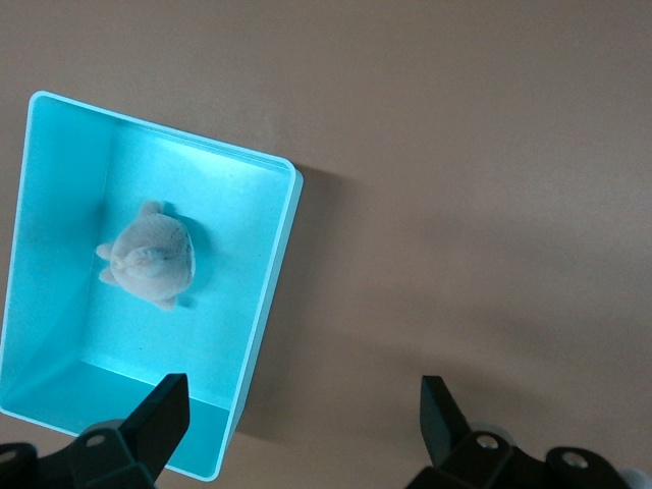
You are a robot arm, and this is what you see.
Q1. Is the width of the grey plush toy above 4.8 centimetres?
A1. Yes

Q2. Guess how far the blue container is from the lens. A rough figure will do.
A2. 48 centimetres

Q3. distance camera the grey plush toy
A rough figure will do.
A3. 37 centimetres

